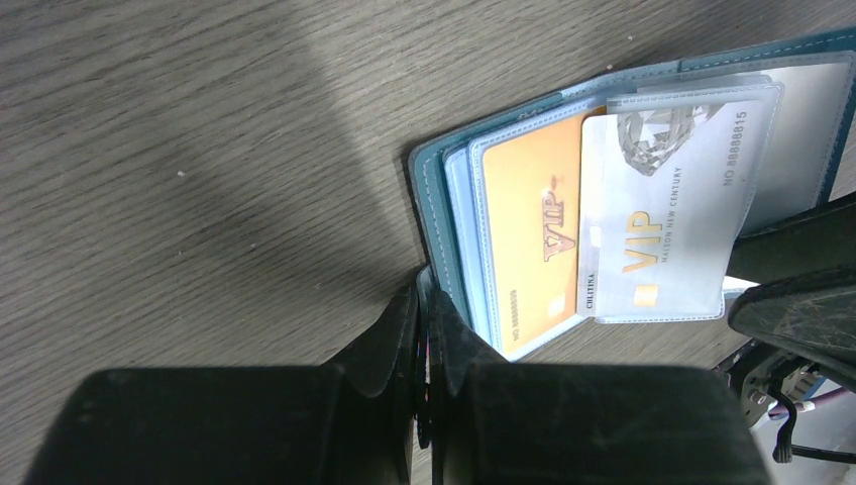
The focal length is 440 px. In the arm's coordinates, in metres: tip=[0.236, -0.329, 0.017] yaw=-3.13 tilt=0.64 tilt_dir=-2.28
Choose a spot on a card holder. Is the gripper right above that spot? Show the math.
Card holder: pixel (813, 60)
Spot straight below the gripper: (414, 292)
Gap right in the image ≈ 0.112 m
Gap up in the image ≈ 0.075 m
Image right, in the arm's axes = (cos(yaw), sin(yaw)) = (cos(-3.13), sin(-3.13)) = (-1.000, -0.012)
Image up, in the arm's axes = (-sin(yaw), cos(yaw)) = (0.012, -1.000)
Move = gap right · image right + gap up · image up = 0.112 · (-1.000, -0.012) + 0.075 · (0.012, -1.000) = (-0.111, -0.076) m
Target = tip + move = (0.236, -0.329) + (-0.111, -0.076) = (0.125, -0.405) m
Length of the move = √((-0.111)² + (-0.076)²) = 0.135 m
Lined up (within 0.02 m)? 0.135 ≥ 0.02, so no
